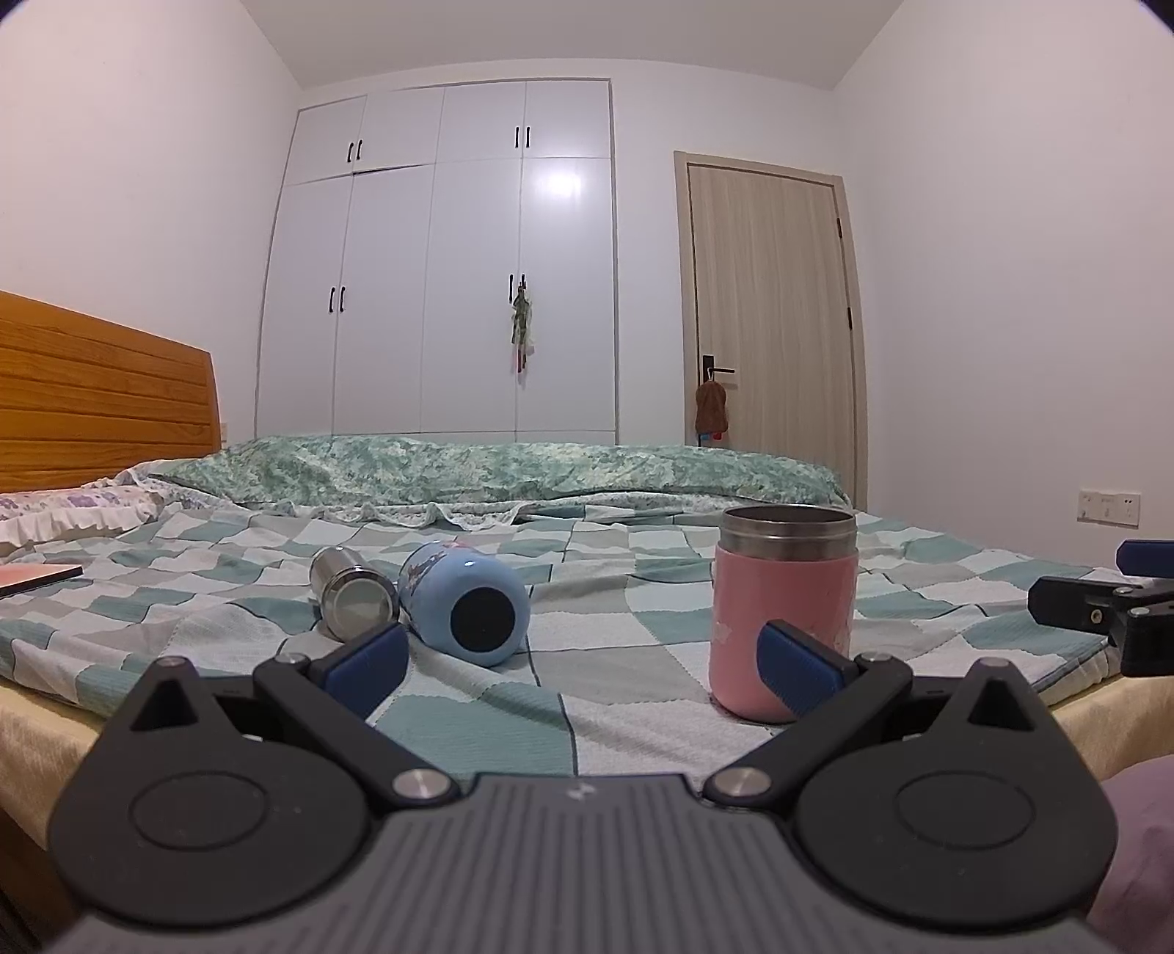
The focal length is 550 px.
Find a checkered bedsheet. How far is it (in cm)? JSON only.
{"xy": [601, 660], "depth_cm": 37.7}
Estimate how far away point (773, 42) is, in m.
2.02
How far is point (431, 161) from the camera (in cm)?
228.4
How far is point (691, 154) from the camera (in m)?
2.34
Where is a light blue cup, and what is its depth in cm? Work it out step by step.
Location: (468, 607)
Endpoints: (442, 652), (484, 554)
Size in the image = sqrt((484 - 442)^2 + (652 - 554)^2) = 107 px
True size ≈ 7.4 cm
Distance = focal length * true size / size in the image = 550 * 7.4 / 107 = 38.0 cm
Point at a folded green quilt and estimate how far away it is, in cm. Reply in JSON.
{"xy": [499, 469], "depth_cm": 123.8}
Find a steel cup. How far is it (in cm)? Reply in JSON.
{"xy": [351, 591], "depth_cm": 39.3}
